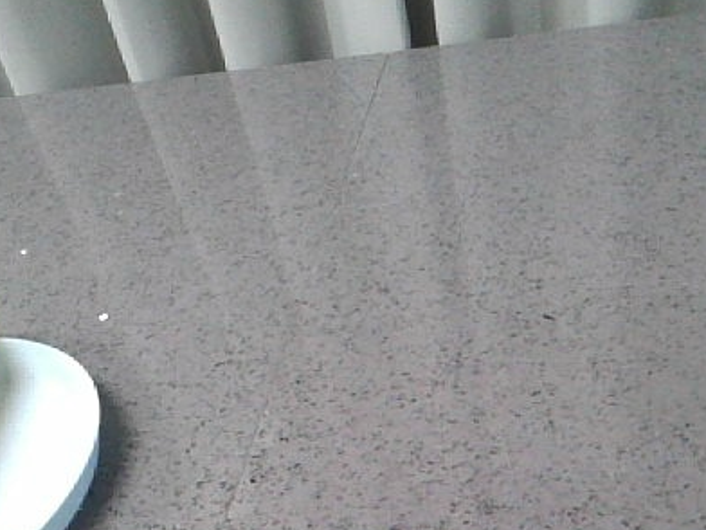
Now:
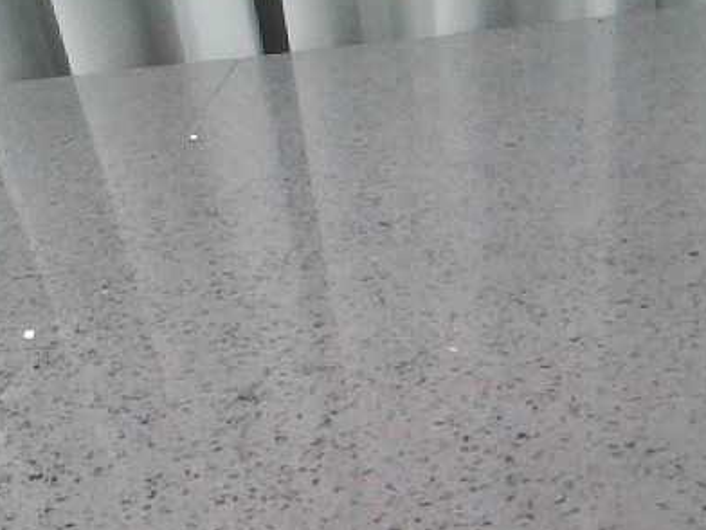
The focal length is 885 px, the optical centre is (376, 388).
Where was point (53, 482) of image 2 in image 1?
out of view
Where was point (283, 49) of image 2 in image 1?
[432, 42]
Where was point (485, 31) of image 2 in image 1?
[639, 21]
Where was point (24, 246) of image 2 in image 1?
[218, 320]
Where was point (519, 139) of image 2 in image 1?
[678, 203]
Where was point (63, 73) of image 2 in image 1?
[219, 68]
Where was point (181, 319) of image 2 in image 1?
[370, 433]
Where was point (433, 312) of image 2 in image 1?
[600, 447]
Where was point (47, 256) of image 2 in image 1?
[241, 337]
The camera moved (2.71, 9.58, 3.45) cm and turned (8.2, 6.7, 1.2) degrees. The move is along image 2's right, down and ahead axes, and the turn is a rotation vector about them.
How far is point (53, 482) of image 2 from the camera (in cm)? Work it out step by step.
In image 1: out of view, so can't triangulate
Depth ≈ 24.6 cm
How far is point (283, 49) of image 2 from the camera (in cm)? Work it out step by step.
In image 1: (432, 42)
Lens distortion: small
Without the rotation = (432, 42) rotated by (-8.2, -6.7, -1.2) degrees = (322, 181)
Shift in y = 181 − 49 = 132 px
Pixels from centre = 181 − 388 = -207 px
Depth = (focal length × move down − pixels from centre × move ahead) ÷ shift = (885 × 9.58 − (-207) × 3.45) ÷ 132 = (8478.3 − (-714.15)) ÷ 132 = 9192.45 ÷ 132 = 69.6 cm
